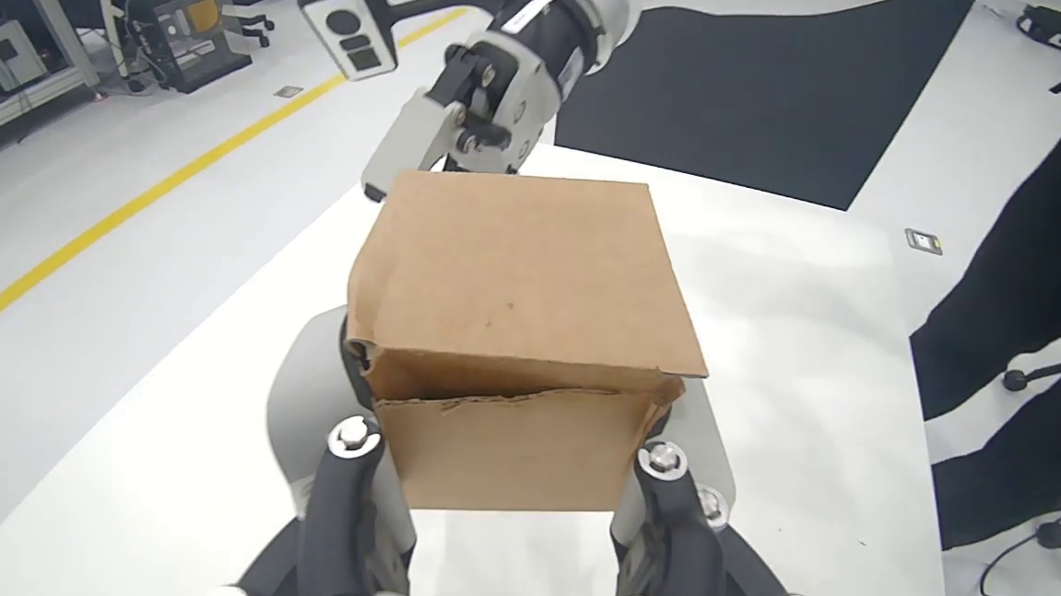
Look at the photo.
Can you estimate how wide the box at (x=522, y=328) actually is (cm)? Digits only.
7.9
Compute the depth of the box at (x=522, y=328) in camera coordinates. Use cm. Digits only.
10.2
